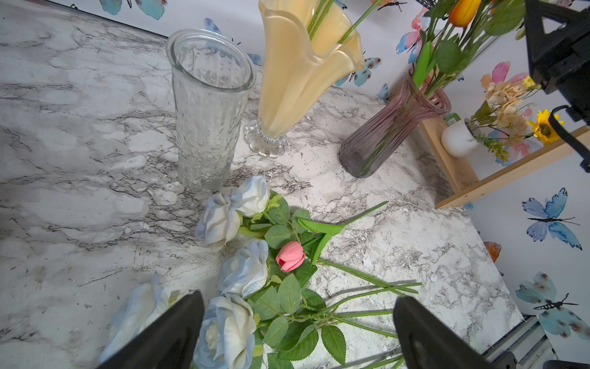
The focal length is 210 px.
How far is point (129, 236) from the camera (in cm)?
26.7
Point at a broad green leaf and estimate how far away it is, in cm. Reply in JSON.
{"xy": [289, 290], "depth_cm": 26.6}
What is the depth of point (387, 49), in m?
0.599
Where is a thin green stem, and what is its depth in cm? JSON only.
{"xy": [341, 319], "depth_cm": 32.5}
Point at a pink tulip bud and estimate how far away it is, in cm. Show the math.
Position in the image: (292, 255)
Edge pixels: (277, 263), (302, 249)
Span in pixels = √((302 - 277)² + (263 - 249)²) = 29 px
True span ≈ 3.8 cm
Depth = focal length · true span / span in pixels = 210 · 3.8 / 29 = 27.5 cm
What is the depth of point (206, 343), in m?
0.205
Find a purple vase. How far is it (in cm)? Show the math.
Position in the image: (367, 148)
Edge pixels: (341, 163), (424, 95)
Span in pixels = √((424 - 341)² + (163 - 95)²) = 107 px
True span ≈ 19.7 cm
Depth = focal length · true span / span in pixels = 210 · 19.7 / 107 = 38.7 cm
